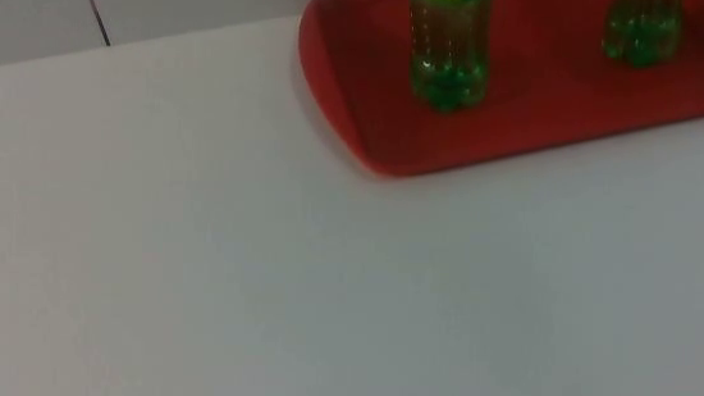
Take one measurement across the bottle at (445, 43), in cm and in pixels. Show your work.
True size: about 5.8 cm
Opposite edges: (411, 43), (488, 43)
Size in the image = 488 - 411 = 77 px
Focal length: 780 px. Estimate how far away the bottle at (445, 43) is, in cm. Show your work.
Distance from the camera = focal length * true size / size in the image = 780 * 5.8 / 77 = 58.8 cm
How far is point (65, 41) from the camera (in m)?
0.682
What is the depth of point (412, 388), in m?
0.466
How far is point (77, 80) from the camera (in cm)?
67.0
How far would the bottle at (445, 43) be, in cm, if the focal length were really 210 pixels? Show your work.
Distance from the camera = focal length * true size / size in the image = 210 * 5.8 / 77 = 15.8 cm
